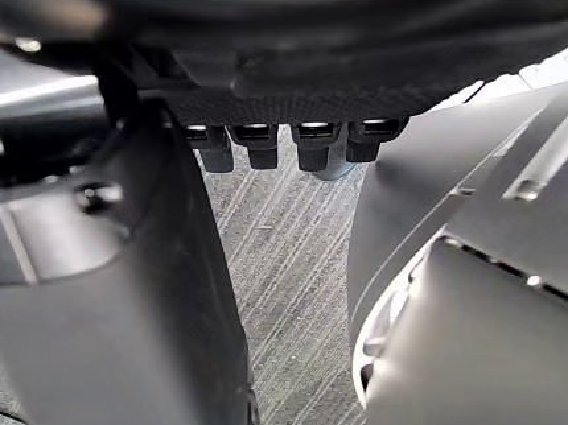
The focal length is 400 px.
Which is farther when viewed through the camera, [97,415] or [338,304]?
[338,304]

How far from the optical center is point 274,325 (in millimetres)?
633

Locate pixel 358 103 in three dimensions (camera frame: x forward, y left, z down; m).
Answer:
(0.074, -0.013, -0.020)

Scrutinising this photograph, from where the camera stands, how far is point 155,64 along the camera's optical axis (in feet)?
0.174

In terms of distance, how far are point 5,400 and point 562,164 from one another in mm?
877

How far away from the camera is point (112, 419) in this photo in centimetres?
4.9

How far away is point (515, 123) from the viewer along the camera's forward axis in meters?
0.120

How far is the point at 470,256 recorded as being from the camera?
0.081 meters

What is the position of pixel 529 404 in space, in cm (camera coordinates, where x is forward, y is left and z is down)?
(6.1, -3.8, 3.0)

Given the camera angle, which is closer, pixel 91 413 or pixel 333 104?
pixel 91 413

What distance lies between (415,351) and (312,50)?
0.062 m

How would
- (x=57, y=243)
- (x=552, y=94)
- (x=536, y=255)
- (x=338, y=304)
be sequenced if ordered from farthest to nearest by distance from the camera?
1. (x=338, y=304)
2. (x=552, y=94)
3. (x=536, y=255)
4. (x=57, y=243)

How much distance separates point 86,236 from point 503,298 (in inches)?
2.70

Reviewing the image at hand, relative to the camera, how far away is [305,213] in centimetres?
60.4

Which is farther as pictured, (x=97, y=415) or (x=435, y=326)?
(x=435, y=326)

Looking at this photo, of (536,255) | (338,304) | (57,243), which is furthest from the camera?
(338,304)

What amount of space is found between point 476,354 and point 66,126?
0.242 feet

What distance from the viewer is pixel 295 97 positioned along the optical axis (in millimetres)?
70

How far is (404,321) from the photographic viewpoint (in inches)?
3.35

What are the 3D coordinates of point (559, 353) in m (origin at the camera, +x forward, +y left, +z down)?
(0.060, -0.042, 0.022)

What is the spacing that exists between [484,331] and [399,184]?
6.8 cm

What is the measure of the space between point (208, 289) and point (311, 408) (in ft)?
2.200

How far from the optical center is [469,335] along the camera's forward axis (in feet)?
0.238
